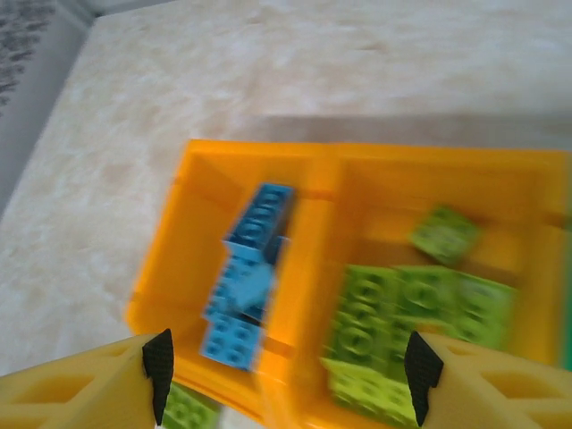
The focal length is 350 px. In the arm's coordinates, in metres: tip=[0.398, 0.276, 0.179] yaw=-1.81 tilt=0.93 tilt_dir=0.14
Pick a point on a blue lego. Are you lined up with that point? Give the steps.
Blue lego: pixel (247, 292)
Spot straight below the gripper: (382, 356)
Offset right in the image ~ -0.087 m
Offset up in the image ~ 0.041 m
Image right, in the arm's axes = (cos(yaw), sin(yaw)) = (cos(-1.81), sin(-1.81)) = (-0.237, -0.972)
Image up, in the arm's axes = (-sin(yaw), cos(yaw)) = (0.972, -0.237)
Move = offset right * image right + offset up * image up = -0.087 * (-0.237, -0.972) + 0.041 * (0.972, -0.237) = (0.060, 0.075) m
New position = tip + move = (0.398, 0.276) + (0.060, 0.075) = (0.458, 0.351) m
Length of the move = sqrt(0.060**2 + 0.075**2) = 0.096 m
Lined up (within 0.02 m)? 0.096 >= 0.02, so no
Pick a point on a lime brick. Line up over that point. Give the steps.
Lime brick: pixel (445, 236)
Spot straight below the gripper: (382, 356)
Offset right in the image ~ 0.041 m
Offset up in the image ~ 0.071 m
Image right, in the arm's axes = (cos(yaw), sin(yaw)) = (cos(-1.81), sin(-1.81)) = (-0.237, -0.972)
Image up, in the arm's axes = (-sin(yaw), cos(yaw)) = (0.972, -0.237)
Move = offset right * image right + offset up * image up = 0.041 * (-0.237, -0.972) + 0.071 * (0.972, -0.237) = (0.059, -0.057) m
New position = tip + move = (0.398, 0.276) + (0.059, -0.057) = (0.457, 0.219) m
Length of the move = sqrt(0.059**2 + (-0.057)**2) = 0.082 m
Already lined up (within 0.02 m)? 0.082 >= 0.02, so no
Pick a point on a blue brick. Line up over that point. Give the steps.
Blue brick: pixel (231, 340)
Spot straight below the gripper: (382, 356)
Offset right in the image ~ -0.106 m
Offset up in the image ~ 0.011 m
Image right, in the arm's axes = (cos(yaw), sin(yaw)) = (cos(-1.81), sin(-1.81)) = (-0.237, -0.972)
Image up, in the arm's axes = (-sin(yaw), cos(yaw)) = (0.972, -0.237)
Move = offset right * image right + offset up * image up = -0.106 * (-0.237, -0.972) + 0.011 * (0.972, -0.237) = (0.036, 0.100) m
New position = tip + move = (0.398, 0.276) + (0.036, 0.100) = (0.434, 0.376) m
Length of the move = sqrt(0.036**2 + 0.100**2) = 0.106 m
Already lined up (within 0.02 m)? 0.106 >= 0.02, so no
